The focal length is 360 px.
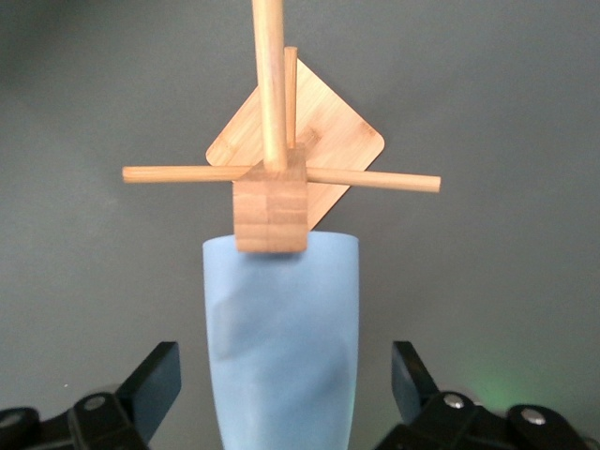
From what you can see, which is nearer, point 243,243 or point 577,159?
point 243,243

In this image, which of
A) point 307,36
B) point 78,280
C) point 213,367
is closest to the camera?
point 213,367

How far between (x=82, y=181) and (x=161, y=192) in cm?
10.2

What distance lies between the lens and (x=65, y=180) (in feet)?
1.509

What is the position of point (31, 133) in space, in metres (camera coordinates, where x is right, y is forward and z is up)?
(-0.336, 0.445, 0.115)

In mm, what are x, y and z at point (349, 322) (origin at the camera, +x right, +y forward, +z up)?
(20, 158, -42)

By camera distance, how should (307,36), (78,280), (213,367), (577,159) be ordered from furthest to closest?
(78,280)
(577,159)
(307,36)
(213,367)

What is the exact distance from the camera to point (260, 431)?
5.89 inches

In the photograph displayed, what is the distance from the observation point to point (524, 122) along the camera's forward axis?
0.447 metres

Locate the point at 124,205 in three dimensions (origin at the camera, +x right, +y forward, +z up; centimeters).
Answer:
(-23.2, 46.9, 2.7)

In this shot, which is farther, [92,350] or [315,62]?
[92,350]

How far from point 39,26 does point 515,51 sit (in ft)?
1.826

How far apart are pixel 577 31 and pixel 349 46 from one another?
268 mm

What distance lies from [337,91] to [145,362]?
0.385 m

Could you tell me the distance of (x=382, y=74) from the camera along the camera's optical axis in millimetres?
432

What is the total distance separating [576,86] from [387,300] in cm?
35.4

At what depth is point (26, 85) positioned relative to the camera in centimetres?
43.1

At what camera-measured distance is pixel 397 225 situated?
479 millimetres

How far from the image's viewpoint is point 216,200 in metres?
0.468

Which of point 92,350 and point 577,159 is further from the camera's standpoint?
point 92,350

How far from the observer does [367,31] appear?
0.420 metres

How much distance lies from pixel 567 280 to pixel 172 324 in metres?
0.558

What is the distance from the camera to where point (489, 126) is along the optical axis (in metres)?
0.448
